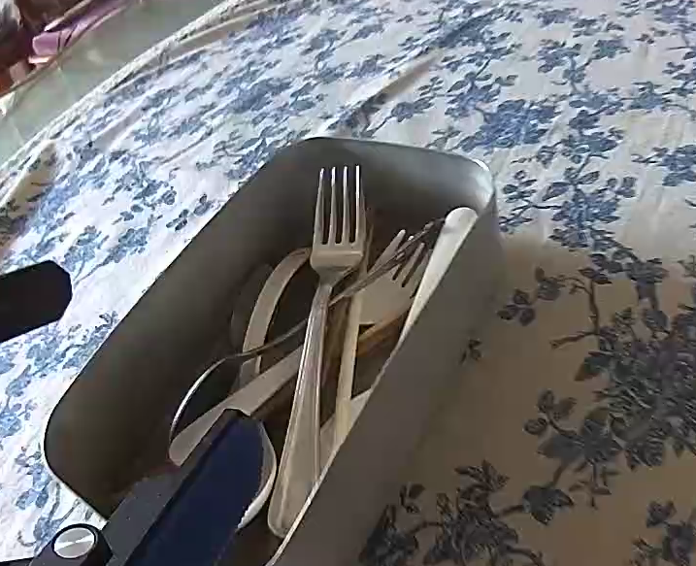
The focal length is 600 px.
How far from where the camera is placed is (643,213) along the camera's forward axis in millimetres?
284

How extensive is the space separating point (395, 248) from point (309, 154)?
71 millimetres

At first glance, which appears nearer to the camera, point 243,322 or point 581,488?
point 581,488

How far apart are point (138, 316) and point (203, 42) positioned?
479 millimetres

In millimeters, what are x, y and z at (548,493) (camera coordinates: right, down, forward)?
(70, 78, 201)

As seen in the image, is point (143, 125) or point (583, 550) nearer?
point (583, 550)

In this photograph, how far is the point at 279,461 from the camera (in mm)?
225

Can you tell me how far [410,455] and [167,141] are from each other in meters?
0.35

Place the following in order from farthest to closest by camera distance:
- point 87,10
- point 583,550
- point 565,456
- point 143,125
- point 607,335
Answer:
point 87,10
point 143,125
point 607,335
point 565,456
point 583,550

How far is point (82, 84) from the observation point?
660 millimetres

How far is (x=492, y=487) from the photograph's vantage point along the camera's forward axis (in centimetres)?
20.9

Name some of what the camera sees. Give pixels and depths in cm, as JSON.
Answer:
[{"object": "tray", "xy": [411, 403], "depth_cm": 21.3}, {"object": "fork", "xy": [333, 218], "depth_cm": 29.1}]

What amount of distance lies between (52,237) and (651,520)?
1.394 ft

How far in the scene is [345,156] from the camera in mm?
303

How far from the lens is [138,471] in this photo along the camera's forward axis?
254mm

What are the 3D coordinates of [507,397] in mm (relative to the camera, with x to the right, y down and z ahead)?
(63, 47, 234)

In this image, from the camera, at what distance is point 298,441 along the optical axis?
0.723 ft

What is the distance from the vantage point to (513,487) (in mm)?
207
